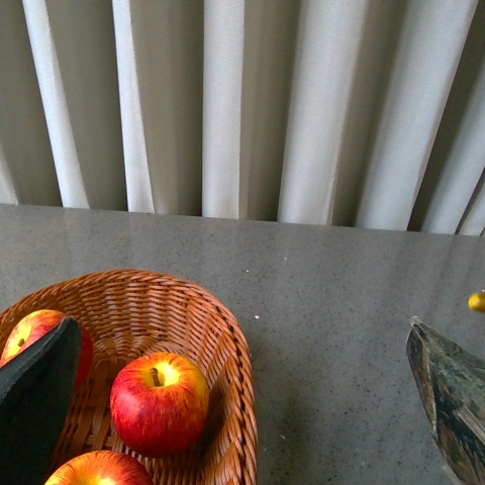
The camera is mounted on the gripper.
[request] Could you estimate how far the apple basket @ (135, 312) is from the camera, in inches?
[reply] Around 16.9in
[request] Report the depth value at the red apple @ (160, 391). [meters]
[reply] Around 0.279m
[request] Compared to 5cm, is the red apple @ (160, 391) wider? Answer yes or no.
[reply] Yes
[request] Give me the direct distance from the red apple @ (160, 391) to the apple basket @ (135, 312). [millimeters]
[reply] Around 160mm
